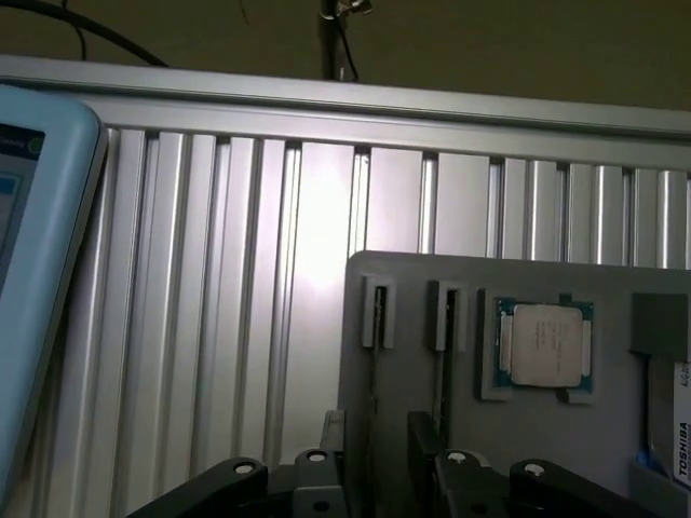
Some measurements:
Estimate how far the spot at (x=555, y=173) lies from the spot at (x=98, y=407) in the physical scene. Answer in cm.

29.0 cm.

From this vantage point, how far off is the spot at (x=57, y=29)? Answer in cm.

105.5 cm.

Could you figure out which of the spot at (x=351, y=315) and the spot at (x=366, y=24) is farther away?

The spot at (x=366, y=24).

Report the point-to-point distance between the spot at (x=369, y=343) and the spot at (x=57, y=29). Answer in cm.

128.2 cm.

